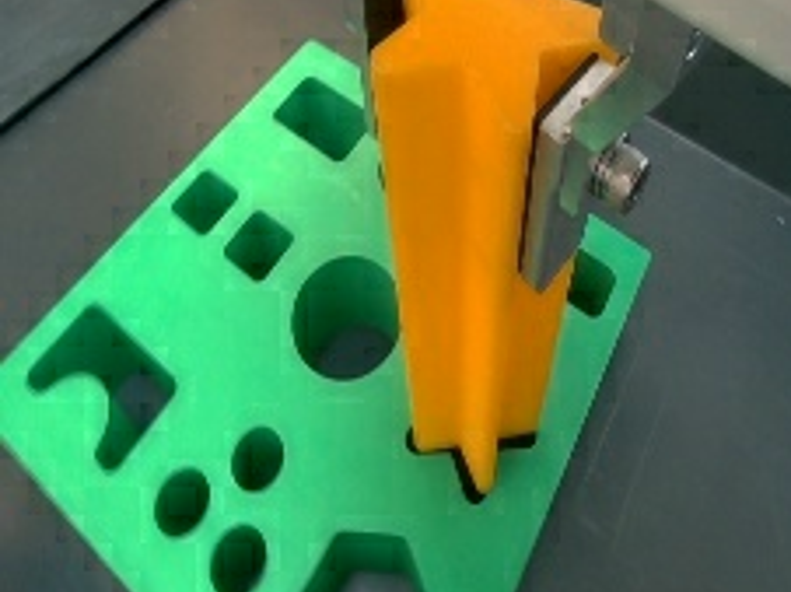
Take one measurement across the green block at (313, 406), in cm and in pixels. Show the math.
Physical span ≈ 22.7 cm
Opposite edges: (96, 269), (531, 544)
Apparent span = sqrt((531 - 96)^2 + (544 - 269)^2) = 515 px
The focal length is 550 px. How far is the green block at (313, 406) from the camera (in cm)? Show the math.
Depth = focal length * physical span / apparent span = 550 * 22.7 / 515 = 24.2 cm
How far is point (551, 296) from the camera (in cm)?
15.6
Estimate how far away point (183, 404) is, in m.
0.238
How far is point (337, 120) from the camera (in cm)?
34.3
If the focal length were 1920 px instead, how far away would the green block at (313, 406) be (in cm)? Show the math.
Depth = focal length * physical span / apparent span = 1920 * 22.7 / 515 = 84.6 cm
